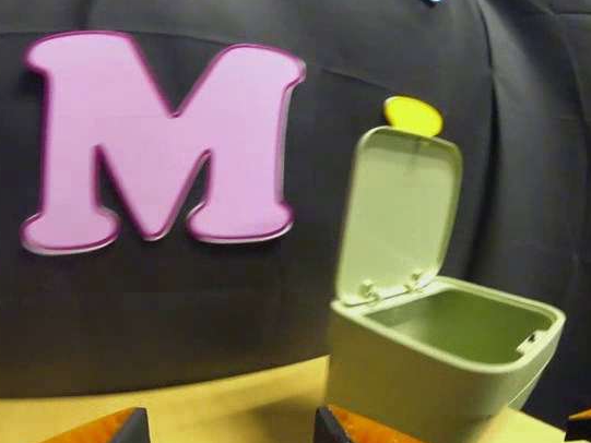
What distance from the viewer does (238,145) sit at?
1.458 ft

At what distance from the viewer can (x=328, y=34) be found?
474 mm

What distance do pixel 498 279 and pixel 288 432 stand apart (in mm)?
652

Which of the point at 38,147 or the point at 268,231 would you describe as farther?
the point at 268,231

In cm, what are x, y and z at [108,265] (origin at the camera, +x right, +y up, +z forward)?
(-23.9, -6.1, 40.0)

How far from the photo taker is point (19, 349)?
0.35 metres

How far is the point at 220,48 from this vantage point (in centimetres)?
40.5

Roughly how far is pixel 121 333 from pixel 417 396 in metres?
0.41

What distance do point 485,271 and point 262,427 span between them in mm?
683

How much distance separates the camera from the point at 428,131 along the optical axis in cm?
61.3

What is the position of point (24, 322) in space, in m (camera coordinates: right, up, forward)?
(-0.363, -0.149, 0.349)

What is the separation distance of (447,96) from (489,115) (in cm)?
20.7

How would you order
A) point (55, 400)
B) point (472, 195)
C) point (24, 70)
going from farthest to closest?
point (472, 195) → point (55, 400) → point (24, 70)

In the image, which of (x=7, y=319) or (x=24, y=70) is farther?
(x=7, y=319)

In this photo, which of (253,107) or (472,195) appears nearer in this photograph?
(253,107)

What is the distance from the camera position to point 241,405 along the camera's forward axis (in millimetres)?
494

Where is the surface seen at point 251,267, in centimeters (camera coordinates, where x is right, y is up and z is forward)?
(-6.3, -7.7, 50.4)

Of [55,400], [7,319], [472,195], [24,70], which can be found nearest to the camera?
[24,70]

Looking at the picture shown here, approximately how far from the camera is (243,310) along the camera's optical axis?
520 mm

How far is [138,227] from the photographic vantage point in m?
0.41

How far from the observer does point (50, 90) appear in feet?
1.02

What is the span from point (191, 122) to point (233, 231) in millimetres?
175

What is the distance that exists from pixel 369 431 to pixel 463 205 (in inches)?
29.35
